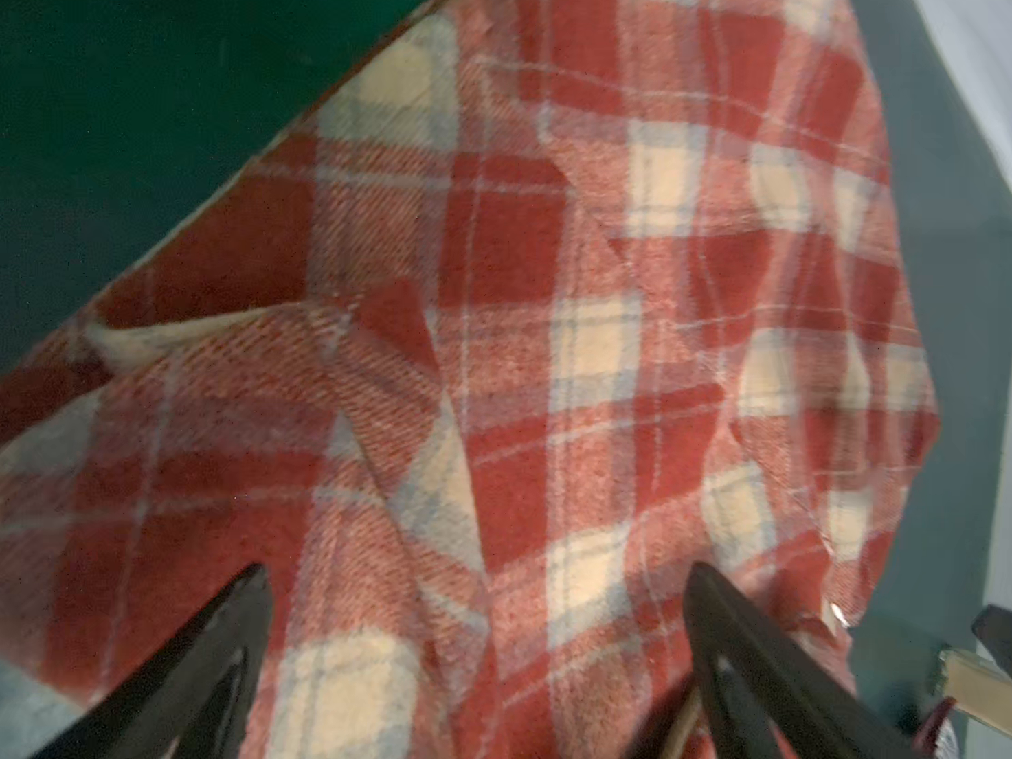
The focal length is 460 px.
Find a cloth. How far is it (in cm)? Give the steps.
Position in the image: (516, 354)
Edge pixels: (248, 163), (688, 672)
Span in pixels = sqrt((688 - 248)**2 + (672 - 163)**2) = 673 px
Physical span ~ 26.4 cm
Distance = focal length * physical span / span in pixels = 460 * 26.4 / 673 = 18.0 cm
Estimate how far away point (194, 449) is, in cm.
12.1
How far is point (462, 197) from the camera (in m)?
0.158
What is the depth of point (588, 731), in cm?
19.0
